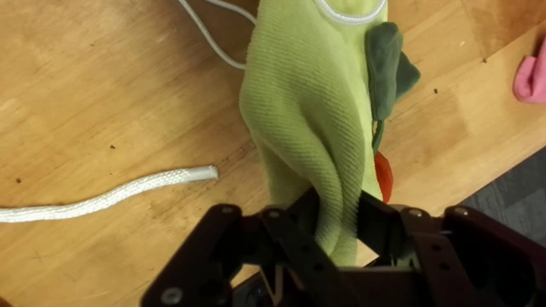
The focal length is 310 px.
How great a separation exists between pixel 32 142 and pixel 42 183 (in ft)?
0.138

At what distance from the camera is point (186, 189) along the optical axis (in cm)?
33.4

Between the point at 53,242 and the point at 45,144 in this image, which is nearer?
the point at 45,144

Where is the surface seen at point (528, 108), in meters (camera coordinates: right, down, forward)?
(0.309, -0.056, 0.380)

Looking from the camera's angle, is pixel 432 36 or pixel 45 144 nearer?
pixel 45 144

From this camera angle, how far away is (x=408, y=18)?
0.326 metres

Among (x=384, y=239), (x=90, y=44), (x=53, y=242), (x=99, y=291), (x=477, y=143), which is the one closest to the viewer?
(x=384, y=239)

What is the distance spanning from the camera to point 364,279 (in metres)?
0.091

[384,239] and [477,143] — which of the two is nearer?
[384,239]

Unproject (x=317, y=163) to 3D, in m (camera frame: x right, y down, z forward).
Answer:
(0.019, 0.004, 0.139)

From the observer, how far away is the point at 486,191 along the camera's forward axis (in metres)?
1.496

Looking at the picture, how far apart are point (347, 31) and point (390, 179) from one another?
14.4 cm

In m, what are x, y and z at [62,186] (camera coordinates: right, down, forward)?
(-0.210, 0.030, 0.310)

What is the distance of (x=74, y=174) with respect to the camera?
30.9 cm

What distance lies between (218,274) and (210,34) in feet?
0.847

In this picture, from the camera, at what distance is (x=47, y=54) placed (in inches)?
10.98

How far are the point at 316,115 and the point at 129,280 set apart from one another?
1.048ft

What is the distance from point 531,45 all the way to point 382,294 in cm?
41.4

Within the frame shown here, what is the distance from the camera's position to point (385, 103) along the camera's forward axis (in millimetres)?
294

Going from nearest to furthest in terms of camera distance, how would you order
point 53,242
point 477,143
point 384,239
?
point 384,239, point 53,242, point 477,143

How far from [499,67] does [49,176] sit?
49.6 cm

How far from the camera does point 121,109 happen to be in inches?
11.86

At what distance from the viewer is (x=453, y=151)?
378 millimetres
